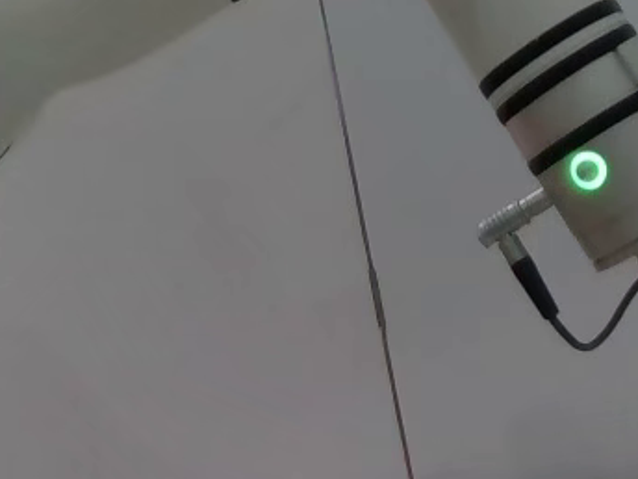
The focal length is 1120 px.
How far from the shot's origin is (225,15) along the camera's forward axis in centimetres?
80.4

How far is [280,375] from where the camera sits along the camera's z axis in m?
0.831

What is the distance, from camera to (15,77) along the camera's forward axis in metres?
0.393

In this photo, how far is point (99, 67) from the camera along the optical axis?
0.406m

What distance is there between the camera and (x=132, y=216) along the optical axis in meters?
0.815

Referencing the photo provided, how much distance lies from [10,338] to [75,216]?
3.98 inches

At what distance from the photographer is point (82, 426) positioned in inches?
32.44

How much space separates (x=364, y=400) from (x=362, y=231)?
126 mm

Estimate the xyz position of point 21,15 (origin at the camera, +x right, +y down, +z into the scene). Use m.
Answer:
(-0.103, -0.078, 0.390)

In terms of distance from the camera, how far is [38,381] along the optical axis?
0.820 m

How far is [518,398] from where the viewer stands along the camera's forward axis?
0.841 metres

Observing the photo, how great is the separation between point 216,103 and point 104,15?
0.415 metres

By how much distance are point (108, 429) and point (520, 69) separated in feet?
1.641

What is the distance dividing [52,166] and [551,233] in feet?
1.206

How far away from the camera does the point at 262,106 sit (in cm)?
81.2

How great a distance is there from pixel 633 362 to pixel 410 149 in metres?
0.232

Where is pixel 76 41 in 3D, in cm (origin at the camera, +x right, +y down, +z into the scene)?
(-8.5, -7.0, 39.6)

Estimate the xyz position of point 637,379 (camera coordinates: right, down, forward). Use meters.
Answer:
(0.238, 0.105, 0.845)
